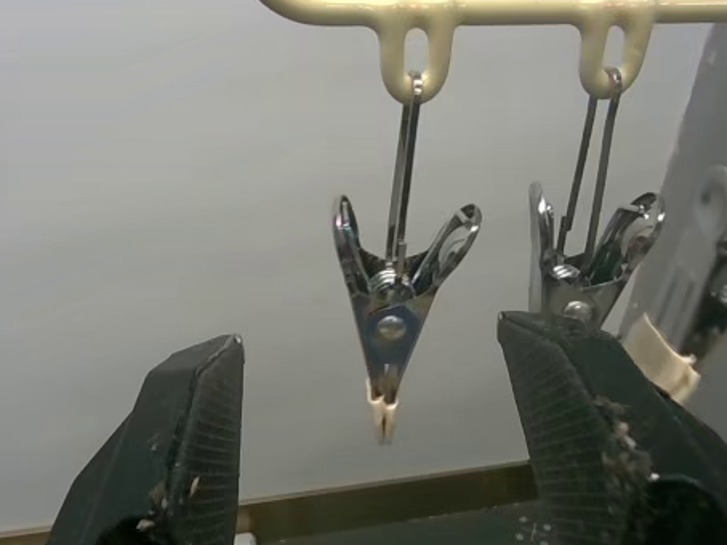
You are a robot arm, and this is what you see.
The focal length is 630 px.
<question>please estimate depth for pixel [545, 276]
In centimeters, please. Tell me briefly.</question>
<answer>About 20.1 centimetres from the camera.</answer>
<question>So how far away from us is pixel [172, 414] in this picture (centimeters)? Tell me briefly.</question>
<answer>7.4 centimetres from the camera.</answer>
<question>For this image, determine the depth of pixel [580, 420]. In centimeters, please. Tell me briefly.</question>
<answer>Close to 7.5 centimetres.</answer>
<question>Quick one: depth of pixel [226, 462] (centimeters)? Tell me briefly.</question>
<answer>Its depth is about 8.6 centimetres.</answer>
<question>is pixel [566, 350] more distant from the lens than pixel [437, 74]
True or false?</question>
<answer>false</answer>
<question>I need the actual distance from pixel [580, 420] to pixel [545, 276], not the on-screen one. In centimeters, please. Tell me briefly.</question>
<answer>Roughly 13.2 centimetres in a straight line.</answer>
<question>4 centimetres: is pixel [189, 399] farther than that from the camera? True or false?</question>
<answer>true</answer>
<question>Measure the straight-line distance from pixel [189, 399] to pixel [566, 350]. In centimeters, please. Tell me briefly.</question>
<answer>Estimated: 4.8 centimetres.</answer>
